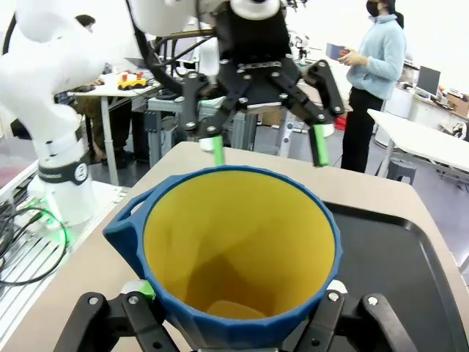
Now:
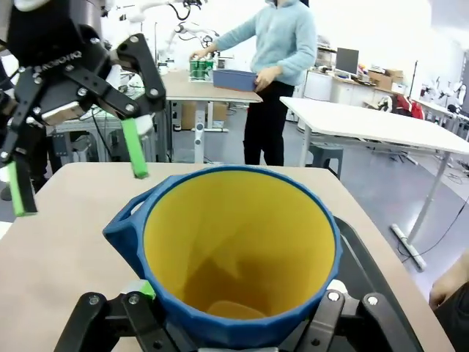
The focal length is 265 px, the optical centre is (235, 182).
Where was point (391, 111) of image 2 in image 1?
[464, 138]
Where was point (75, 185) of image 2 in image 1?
[194, 161]
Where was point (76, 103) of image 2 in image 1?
[280, 103]
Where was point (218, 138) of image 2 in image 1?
[297, 139]
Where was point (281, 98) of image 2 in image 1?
[368, 110]
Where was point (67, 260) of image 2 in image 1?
hidden
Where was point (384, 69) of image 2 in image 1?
[462, 94]
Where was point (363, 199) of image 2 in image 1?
hidden
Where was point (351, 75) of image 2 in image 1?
[430, 96]
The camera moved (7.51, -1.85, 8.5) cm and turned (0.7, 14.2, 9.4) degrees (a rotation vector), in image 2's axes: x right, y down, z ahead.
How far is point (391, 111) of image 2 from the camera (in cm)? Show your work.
Match in image 1: (464, 138)
Lens distortion: too large to triangulate
Depth by eye ≈ 281.2 cm
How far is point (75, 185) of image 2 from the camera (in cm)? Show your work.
Match in image 1: (194, 161)
Lens distortion: too large to triangulate
Depth by eye ≈ 43.8 cm
